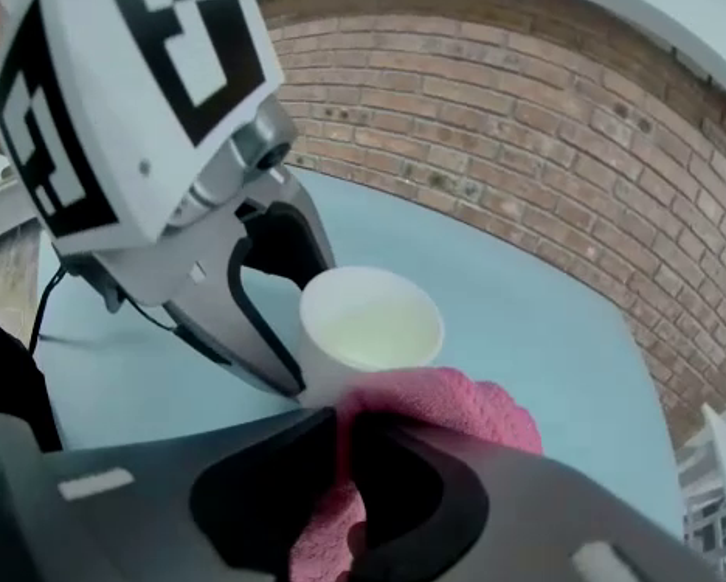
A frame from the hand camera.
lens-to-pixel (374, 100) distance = 56.3 cm
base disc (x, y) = No base disc in this image
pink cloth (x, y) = (455, 405)
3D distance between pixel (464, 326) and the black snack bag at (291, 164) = Not in the image
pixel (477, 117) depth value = 47.4 cm
